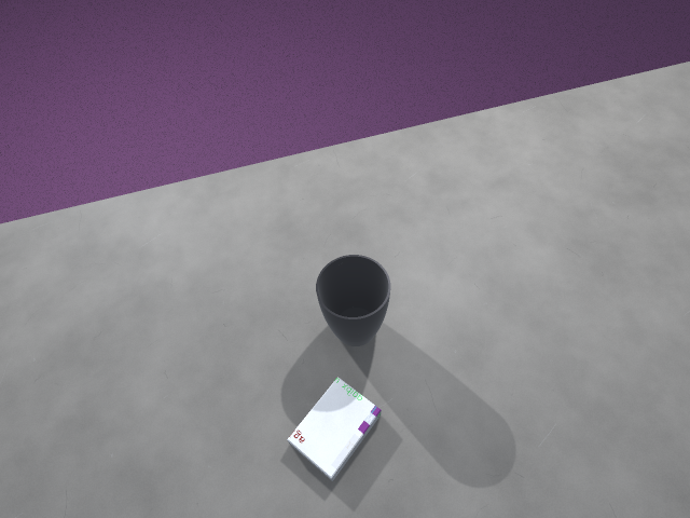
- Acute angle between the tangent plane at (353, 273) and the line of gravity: 5 deg
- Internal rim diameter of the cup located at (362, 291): 4.9 centimetres
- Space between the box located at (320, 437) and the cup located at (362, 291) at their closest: 2.7 centimetres
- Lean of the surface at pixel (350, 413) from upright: 90 deg
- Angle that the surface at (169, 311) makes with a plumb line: 90 deg
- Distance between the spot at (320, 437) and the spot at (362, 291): 11.4 centimetres
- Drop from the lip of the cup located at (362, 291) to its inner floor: 6.4 centimetres
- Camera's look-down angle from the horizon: 56 deg
